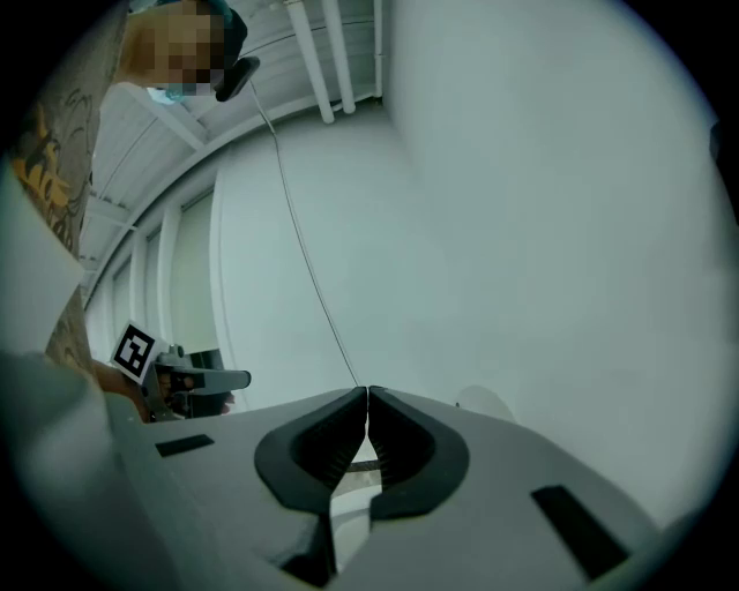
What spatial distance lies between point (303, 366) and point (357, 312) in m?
0.46

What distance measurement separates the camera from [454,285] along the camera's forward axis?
37.20 inches

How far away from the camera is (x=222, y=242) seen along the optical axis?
1060mm

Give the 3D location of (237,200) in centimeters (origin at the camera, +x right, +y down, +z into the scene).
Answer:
(-106.8, -76.5, 109.6)

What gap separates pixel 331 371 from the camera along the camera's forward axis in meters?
0.94

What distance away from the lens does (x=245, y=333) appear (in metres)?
0.98

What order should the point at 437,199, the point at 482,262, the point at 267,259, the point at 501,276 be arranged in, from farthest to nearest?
the point at 267,259
the point at 437,199
the point at 482,262
the point at 501,276

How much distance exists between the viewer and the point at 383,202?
103.9 centimetres

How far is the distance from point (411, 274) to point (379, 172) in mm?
761

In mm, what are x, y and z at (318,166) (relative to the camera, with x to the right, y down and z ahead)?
(-386, -955, 1092)

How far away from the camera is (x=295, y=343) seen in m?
0.96

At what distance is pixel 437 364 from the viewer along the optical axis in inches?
36.40

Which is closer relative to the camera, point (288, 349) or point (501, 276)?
point (501, 276)

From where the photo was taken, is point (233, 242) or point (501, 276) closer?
point (501, 276)

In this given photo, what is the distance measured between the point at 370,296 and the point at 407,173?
90.1 centimetres

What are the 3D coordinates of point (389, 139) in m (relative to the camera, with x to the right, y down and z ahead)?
(0.156, -1.248, 1.109)

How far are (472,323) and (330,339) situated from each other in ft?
2.53

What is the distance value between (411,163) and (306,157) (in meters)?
0.81

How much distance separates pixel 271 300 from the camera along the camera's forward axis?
1.00m

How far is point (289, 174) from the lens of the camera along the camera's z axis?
1.09 meters

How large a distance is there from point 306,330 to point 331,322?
0.16 metres

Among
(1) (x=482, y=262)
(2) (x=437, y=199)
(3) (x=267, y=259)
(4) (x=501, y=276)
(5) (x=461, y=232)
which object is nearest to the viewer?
(4) (x=501, y=276)
